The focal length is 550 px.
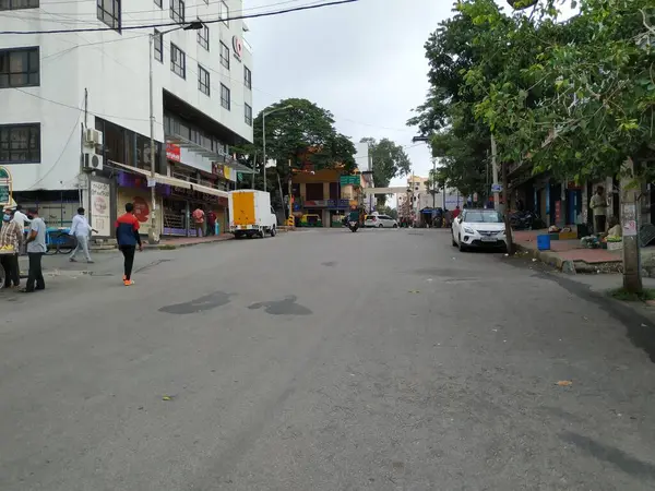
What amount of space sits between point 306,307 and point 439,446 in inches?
200

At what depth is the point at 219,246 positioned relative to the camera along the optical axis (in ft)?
79.1

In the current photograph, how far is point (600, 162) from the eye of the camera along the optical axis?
6605mm

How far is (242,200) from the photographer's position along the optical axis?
30.4 metres

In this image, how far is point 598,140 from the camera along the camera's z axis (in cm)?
592

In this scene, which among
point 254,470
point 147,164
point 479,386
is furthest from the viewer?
point 147,164

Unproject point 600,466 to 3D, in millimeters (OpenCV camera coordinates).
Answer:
(1697, 1372, 3410)

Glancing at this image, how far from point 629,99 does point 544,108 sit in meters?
1.06

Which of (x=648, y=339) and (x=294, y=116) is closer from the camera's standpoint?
(x=648, y=339)

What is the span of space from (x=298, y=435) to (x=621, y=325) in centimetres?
524

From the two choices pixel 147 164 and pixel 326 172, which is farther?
pixel 326 172

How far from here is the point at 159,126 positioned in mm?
28953

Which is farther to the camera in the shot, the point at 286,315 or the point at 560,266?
the point at 560,266

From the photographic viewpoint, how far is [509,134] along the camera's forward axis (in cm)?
689

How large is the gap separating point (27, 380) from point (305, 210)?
6128 centimetres

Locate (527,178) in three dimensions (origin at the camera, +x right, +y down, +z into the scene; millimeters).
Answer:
(11884, -3983, 32594)

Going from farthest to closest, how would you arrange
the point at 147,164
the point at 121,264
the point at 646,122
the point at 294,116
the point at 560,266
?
the point at 294,116 → the point at 147,164 → the point at 121,264 → the point at 560,266 → the point at 646,122

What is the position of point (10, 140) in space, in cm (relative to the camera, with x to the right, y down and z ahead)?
(-1294, -430, 2242)

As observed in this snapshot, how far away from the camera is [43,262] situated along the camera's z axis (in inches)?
683

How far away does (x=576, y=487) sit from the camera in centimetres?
316

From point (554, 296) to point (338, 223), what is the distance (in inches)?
2215

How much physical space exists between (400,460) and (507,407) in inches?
53.1

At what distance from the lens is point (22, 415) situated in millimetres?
4258
